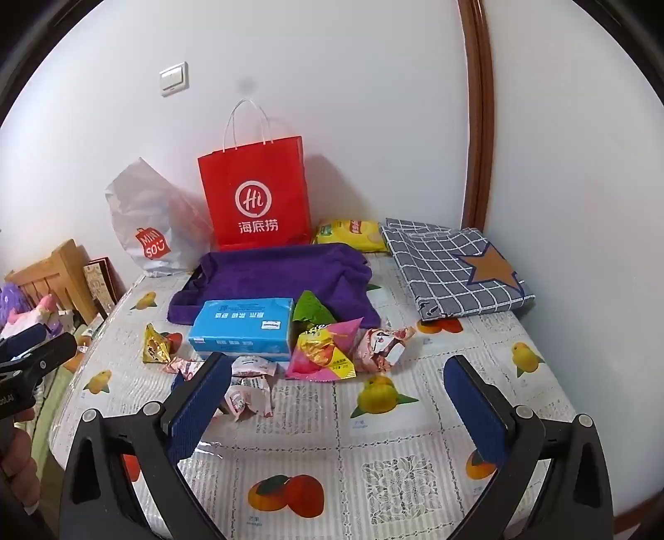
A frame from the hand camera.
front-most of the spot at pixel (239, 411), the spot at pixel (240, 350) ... the spot at pixel (239, 411)
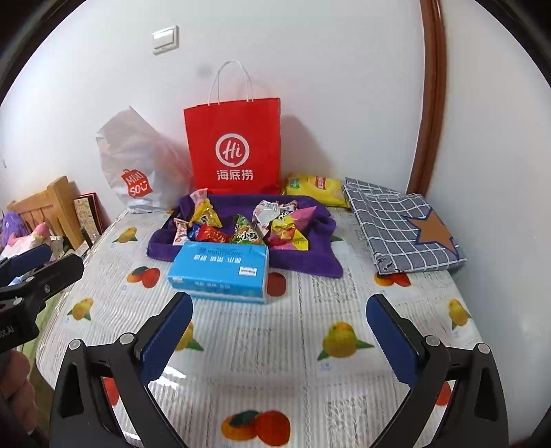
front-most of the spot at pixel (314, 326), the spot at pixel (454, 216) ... the spot at pixel (314, 326)
